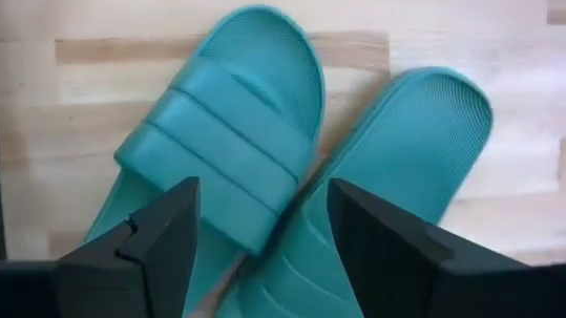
- Left or right of the gripper: the teal slide at column 227, row 132? Answer in JSON.
- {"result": "left"}
- In gripper-forward terms, how far away is the teal slide at column 227, row 132 from the tips? (in mm) Roughly is fine. Answer in JSON.
- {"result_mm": 83}
